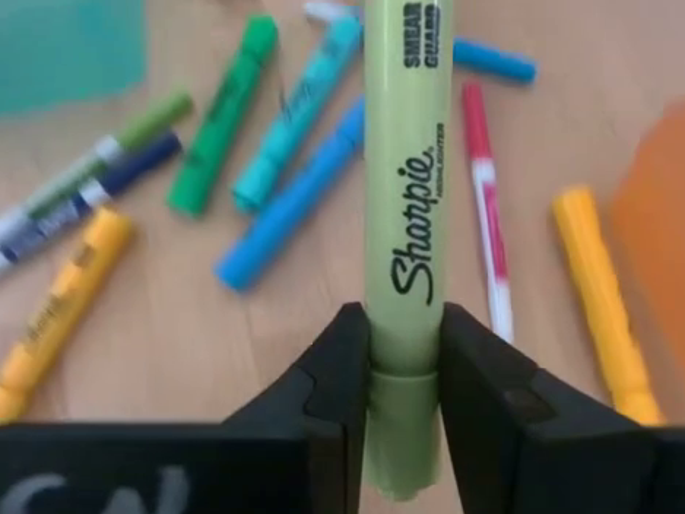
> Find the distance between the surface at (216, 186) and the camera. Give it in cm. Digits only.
25.8
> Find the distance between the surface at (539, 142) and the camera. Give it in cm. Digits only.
24.7
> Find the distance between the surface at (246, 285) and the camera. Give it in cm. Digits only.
23.5
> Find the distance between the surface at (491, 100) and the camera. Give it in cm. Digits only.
25.6
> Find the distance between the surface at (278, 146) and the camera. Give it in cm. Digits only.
24.3
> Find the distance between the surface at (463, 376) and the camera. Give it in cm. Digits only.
8.1
